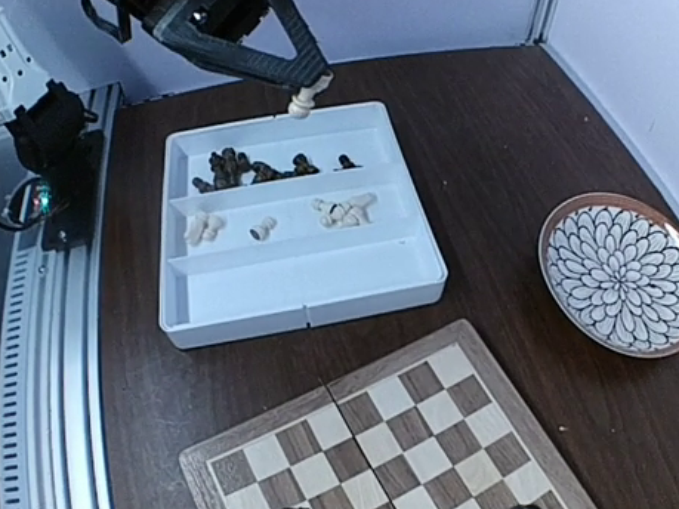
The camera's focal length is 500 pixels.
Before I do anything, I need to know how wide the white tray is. 0.270 m
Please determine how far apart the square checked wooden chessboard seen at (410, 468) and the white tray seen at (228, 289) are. 0.249 m
